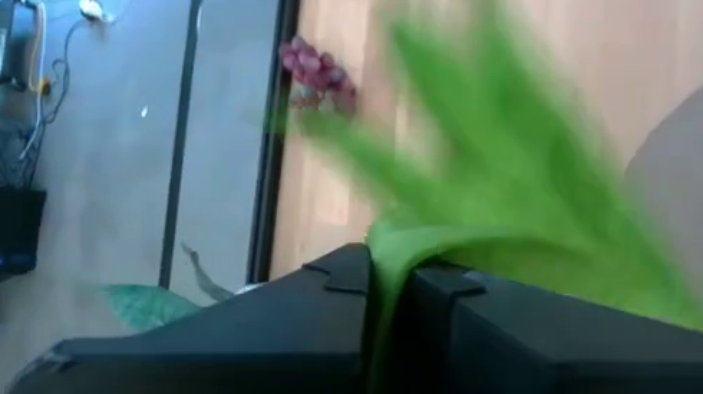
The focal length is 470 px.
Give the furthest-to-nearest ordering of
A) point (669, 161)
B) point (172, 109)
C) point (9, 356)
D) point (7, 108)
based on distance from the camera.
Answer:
point (7, 108) → point (9, 356) → point (172, 109) → point (669, 161)

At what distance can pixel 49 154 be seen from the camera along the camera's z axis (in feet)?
8.192

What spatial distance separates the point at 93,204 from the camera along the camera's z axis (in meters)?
2.207

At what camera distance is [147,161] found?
79.40 inches

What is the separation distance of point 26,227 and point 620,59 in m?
2.889

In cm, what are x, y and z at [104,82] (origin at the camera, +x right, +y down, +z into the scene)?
(-126.4, -58.5, 228.7)

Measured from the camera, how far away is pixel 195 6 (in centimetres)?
196.3

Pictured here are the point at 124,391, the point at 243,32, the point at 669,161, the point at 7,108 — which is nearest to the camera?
the point at 124,391

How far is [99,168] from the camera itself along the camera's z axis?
2213 mm

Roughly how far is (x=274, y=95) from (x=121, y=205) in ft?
5.920

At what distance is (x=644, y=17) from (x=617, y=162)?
0.120 meters

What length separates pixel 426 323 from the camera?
0.239 ft

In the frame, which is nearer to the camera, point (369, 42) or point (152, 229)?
point (369, 42)

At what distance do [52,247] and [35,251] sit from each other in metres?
0.206

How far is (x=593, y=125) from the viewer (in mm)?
392

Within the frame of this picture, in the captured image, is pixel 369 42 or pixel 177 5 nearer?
pixel 369 42

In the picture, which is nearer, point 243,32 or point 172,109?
point 243,32

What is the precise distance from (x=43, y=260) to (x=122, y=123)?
91.7 centimetres

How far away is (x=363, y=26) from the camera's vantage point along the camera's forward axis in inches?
20.51

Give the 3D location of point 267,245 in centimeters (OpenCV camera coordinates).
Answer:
(-10.0, 5.7, 54.3)

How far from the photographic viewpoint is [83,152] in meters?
2.309

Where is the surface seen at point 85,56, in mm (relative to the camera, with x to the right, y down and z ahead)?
(-1438, -758, 2409)

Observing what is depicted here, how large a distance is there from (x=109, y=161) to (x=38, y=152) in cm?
76.1
